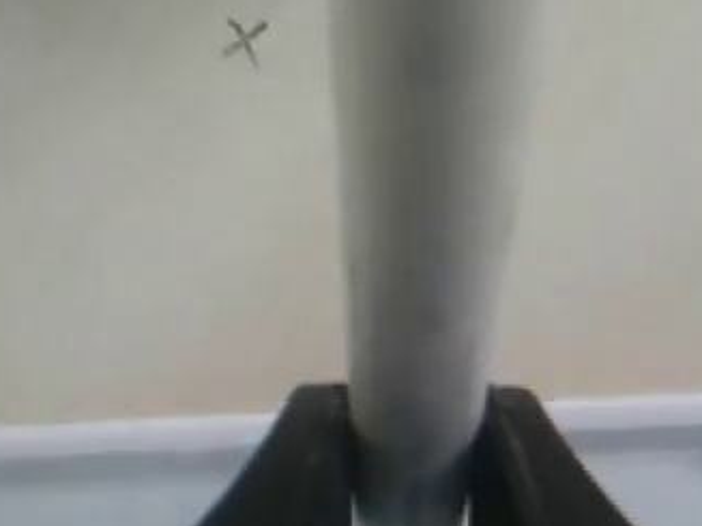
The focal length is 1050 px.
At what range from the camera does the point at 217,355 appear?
0.207m

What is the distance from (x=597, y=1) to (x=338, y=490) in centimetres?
11.3

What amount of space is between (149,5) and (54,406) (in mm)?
81

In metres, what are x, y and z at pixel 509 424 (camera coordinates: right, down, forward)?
(0.016, 0.016, 0.105)

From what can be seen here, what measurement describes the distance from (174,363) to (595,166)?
0.088m

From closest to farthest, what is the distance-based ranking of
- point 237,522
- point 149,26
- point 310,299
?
point 237,522, point 149,26, point 310,299

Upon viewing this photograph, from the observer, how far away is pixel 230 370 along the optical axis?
208mm

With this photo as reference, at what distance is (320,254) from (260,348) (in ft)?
0.075

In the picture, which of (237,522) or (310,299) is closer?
(237,522)

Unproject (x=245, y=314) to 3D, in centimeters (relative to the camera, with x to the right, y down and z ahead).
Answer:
(-2.0, 1.0, 20.4)

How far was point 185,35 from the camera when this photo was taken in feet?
0.591

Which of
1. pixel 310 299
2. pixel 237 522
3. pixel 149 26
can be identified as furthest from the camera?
pixel 310 299

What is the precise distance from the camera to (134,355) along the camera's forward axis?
0.677ft

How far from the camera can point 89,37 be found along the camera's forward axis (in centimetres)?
18.0

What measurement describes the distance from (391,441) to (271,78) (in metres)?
0.095

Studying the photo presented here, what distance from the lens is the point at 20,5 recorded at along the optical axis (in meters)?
0.178

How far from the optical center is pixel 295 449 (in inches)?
3.95

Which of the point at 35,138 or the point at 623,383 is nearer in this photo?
the point at 35,138

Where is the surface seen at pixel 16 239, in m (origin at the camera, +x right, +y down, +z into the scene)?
(-0.060, -0.005, 0.196)

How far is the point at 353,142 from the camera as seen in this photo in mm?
188

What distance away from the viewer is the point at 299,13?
17.9cm

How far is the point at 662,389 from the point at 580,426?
0.065 ft

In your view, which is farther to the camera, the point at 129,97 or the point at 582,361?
the point at 582,361
